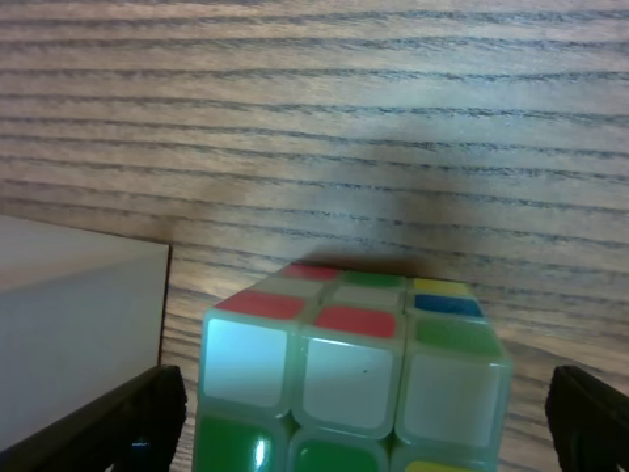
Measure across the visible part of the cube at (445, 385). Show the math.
Actual span ~ 1.8 cm
Endpoints: (403, 380), (507, 393)
Span in the image = sqrt((507 - 403)**2 + (393 - 380)**2) = 105 px
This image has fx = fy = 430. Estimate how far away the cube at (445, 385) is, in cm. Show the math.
Depth = focal length * actual span / span in the image = 430 * 1.8 / 105 = 7.4 cm
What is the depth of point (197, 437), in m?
0.080
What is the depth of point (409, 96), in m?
0.122
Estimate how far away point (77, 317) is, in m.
0.100
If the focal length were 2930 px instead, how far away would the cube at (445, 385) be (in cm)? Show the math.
Depth = focal length * actual span / span in the image = 2930 * 1.8 / 105 = 50.2 cm
